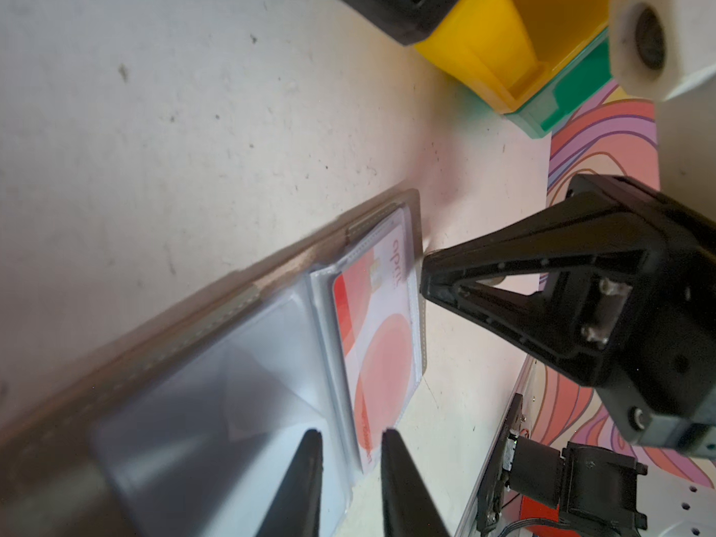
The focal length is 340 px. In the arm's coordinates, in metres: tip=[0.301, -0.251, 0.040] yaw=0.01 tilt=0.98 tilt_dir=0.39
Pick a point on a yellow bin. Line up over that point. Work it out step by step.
Yellow bin: at (493, 58)
Going straight down, the gripper lands at: (288, 423)
Error right in the image ≈ 0.085 m
Error up in the image ≈ 0.117 m
Image right, in the arm's axes = (cos(yaw), sin(yaw)) = (cos(0.01), sin(0.01)) = (1.000, 0.010)
Image up, in the arm's axes = (-sin(yaw), cos(yaw)) = (-0.010, 1.000)
Move = error right × image right + error up × image up = 0.085 × (1.000, 0.010) + 0.117 × (-0.010, 1.000) = (0.084, 0.118) m
Goal = tip + move = (0.301, -0.251) + (0.084, 0.118) = (0.385, -0.133) m
Distance to move = √(0.084² + 0.118²) = 0.145 m
Lined up before the move (within 0.02 m)? 0.145 ≥ 0.02, so no
